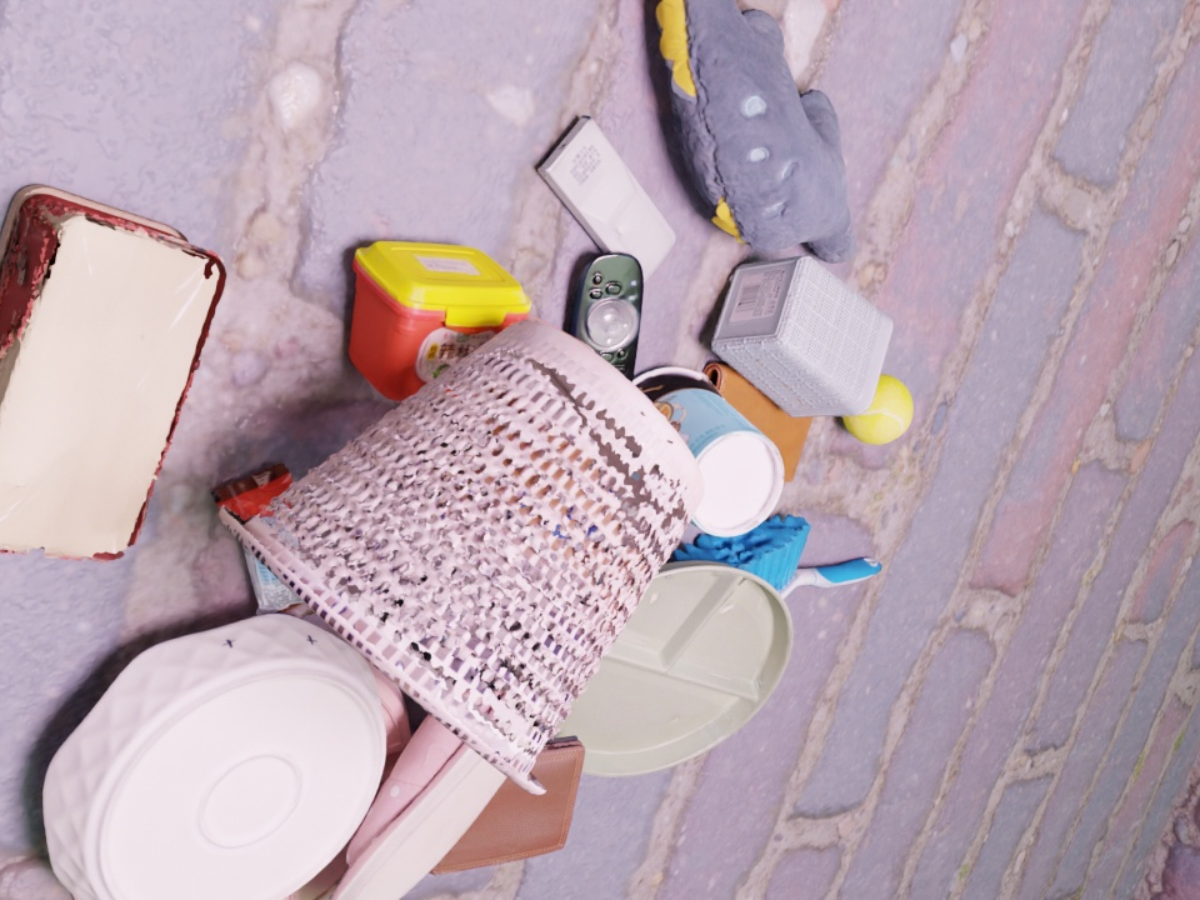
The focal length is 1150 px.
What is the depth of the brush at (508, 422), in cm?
76.2
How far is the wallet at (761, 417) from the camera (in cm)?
96.3
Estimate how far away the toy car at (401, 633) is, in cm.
77.8
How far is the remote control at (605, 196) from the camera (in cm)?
78.0
